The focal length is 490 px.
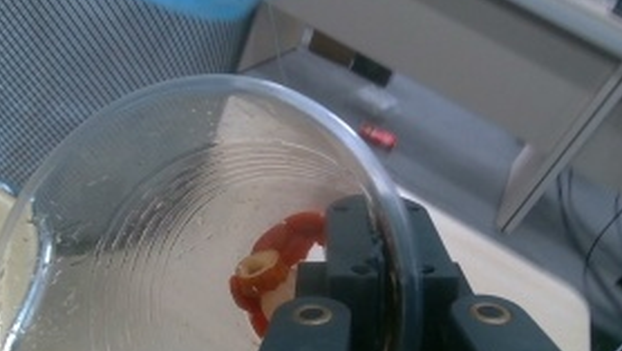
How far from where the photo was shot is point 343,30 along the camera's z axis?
1.622 metres

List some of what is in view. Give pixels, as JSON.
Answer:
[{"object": "clear round plastic dish", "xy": [189, 278]}]

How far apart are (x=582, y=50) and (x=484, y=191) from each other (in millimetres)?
655

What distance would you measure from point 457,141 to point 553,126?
63.1 cm

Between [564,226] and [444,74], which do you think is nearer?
[444,74]

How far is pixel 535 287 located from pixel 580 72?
111.1 centimetres

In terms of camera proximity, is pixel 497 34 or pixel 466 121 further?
pixel 466 121

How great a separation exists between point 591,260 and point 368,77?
3.924ft

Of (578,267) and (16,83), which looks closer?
(16,83)

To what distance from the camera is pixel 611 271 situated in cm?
165.3

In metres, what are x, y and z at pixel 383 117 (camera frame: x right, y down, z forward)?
(0.301, -0.237, 2.011)

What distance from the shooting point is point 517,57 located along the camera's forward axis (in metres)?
1.408

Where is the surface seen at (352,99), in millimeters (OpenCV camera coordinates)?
(175, -315, 2049)

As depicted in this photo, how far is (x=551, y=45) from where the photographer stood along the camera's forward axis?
135.5 cm

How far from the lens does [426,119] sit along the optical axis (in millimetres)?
2125

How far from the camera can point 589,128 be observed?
1383mm

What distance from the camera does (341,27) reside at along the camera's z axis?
1622mm

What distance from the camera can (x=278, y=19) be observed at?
191.7cm
